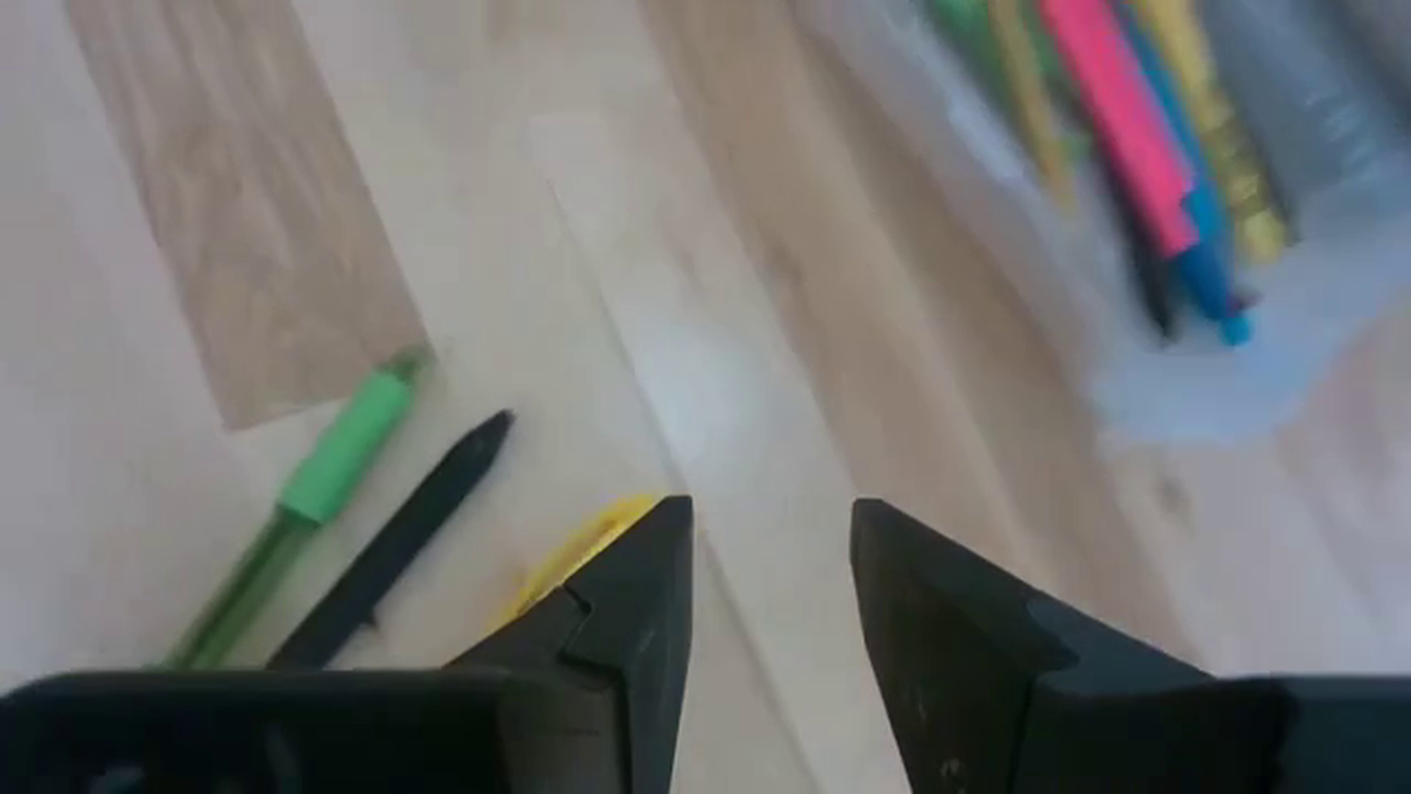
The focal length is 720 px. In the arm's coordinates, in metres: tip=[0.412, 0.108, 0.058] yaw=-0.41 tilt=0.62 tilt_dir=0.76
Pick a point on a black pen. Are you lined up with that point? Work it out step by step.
Black pen: pixel (397, 539)
Going straight down, the gripper lands at: (671, 535)
Gap right in the image ≈ -0.062 m
Gap up in the image ≈ -0.002 m
Image right, in the arm's axes = (cos(yaw), sin(yaw)) = (cos(-0.41), sin(-0.41)) = (0.917, -0.399)
Image up, in the arm's axes = (-sin(yaw), cos(yaw)) = (0.399, 0.917)
Move = gap right × image right + gap up × image up = -0.062 × (0.917, -0.399) + (-0.002) × (0.399, 0.917) = (-0.058, 0.023) m
Target = tip + move = (0.412, 0.108) + (-0.058, 0.023) = (0.354, 0.131) m
Length of the move = √((-0.058)² + 0.023²) = 0.062 m
Lined up (within 0.02 m)? 0.062 ≥ 0.02, so no
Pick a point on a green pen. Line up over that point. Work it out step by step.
Green pen: pixel (309, 519)
Going straight down, the gripper lands at: (671, 535)
Gap right in the image ≈ -0.080 m
Gap up in the image ≈ 0.002 m
Image right, in the arm's axes = (cos(yaw), sin(yaw)) = (cos(-0.41), sin(-0.41)) = (0.917, -0.399)
Image up, in the arm's axes = (-sin(yaw), cos(yaw)) = (0.399, 0.917)
Move = gap right × image right + gap up × image up = -0.080 × (0.917, -0.399) + 0.002 × (0.399, 0.917) = (-0.073, 0.034) m
Target = tip + move = (0.412, 0.108) + (-0.073, 0.034) = (0.339, 0.142) m
Length of the move = √((-0.073)² + 0.034²) = 0.081 m
Lined up before moving (within 0.02 m)? 0.081 ≥ 0.02, so no
